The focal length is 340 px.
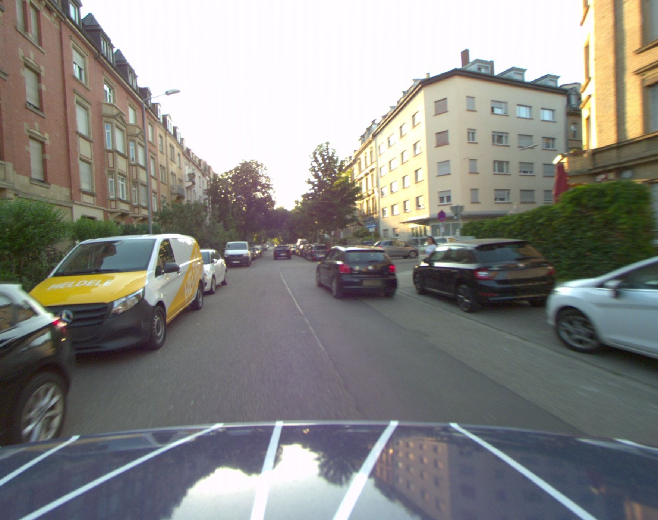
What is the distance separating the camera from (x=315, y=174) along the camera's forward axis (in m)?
29.5

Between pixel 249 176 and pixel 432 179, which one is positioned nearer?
pixel 432 179

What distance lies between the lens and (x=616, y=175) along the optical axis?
55.7 ft

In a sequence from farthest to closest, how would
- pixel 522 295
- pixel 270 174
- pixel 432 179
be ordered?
pixel 270 174 > pixel 432 179 > pixel 522 295

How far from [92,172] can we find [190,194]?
28361 millimetres

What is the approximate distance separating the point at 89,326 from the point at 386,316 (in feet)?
19.1

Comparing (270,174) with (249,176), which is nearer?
(249,176)

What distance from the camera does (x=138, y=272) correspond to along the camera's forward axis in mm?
5120

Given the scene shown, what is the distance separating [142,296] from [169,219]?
20.0 meters

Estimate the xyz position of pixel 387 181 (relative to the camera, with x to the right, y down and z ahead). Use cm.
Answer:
(712, -1026, 4557)

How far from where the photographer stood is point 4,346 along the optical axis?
2.22m

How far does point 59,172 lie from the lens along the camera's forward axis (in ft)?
56.4

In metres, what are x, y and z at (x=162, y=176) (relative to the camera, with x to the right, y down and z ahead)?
(-18.60, -9.25, 35.07)

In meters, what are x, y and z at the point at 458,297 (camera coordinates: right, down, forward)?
(2.67, 0.78, 7.74)

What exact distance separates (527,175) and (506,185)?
3.32 meters

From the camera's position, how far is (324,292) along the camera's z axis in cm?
1113

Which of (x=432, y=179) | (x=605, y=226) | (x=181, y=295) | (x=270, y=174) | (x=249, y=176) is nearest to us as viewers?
(x=181, y=295)

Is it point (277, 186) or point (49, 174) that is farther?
point (277, 186)

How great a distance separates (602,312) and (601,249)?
6.32m

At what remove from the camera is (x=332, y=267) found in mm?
9729

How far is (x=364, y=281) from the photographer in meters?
8.38

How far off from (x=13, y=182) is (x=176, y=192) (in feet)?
91.4

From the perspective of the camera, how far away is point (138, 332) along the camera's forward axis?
4363 millimetres
